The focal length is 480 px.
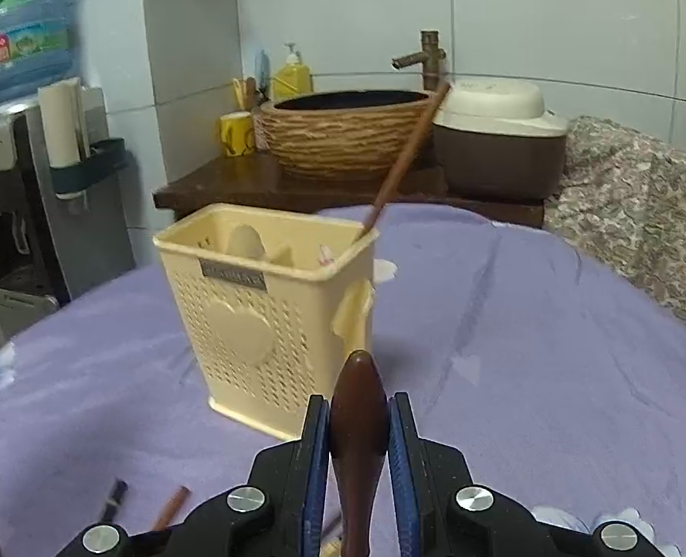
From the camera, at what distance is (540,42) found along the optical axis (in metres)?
0.993

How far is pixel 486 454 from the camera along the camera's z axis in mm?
313

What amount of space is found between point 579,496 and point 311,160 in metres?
0.745

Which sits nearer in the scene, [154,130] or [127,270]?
[154,130]

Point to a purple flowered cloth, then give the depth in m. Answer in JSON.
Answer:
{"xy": [551, 394], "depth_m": 0.356}

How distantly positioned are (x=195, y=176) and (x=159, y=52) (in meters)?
0.304

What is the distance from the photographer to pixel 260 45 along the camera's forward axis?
3.929 feet

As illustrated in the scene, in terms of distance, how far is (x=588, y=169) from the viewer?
2.534 ft

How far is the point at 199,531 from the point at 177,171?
1085mm

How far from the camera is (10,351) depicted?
17.40 inches

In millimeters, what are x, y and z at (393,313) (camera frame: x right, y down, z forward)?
(51, 35, 478)

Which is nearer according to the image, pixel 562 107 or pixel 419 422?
pixel 419 422

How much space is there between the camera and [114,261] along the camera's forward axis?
108.5cm

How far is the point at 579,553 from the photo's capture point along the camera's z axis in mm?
63

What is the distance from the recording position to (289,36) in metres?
1.165

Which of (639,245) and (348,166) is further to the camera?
(348,166)

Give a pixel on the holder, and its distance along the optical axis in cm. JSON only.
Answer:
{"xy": [273, 315], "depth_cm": 27.6}

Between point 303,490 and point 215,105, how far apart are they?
1218 millimetres

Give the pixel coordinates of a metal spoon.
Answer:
(357, 522)

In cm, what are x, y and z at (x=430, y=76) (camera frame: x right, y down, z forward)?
(20.5, -47.9, 104.5)
